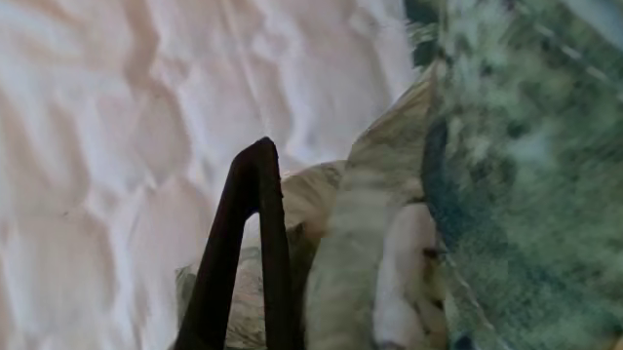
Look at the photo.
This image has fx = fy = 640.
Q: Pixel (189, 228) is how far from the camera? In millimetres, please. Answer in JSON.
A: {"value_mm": 375}
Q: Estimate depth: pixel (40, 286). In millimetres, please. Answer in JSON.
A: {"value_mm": 359}
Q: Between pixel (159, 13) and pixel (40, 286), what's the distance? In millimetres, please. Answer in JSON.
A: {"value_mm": 180}
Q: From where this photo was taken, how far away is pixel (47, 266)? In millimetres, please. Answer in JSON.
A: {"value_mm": 361}
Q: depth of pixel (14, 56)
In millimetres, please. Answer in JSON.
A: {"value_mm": 368}
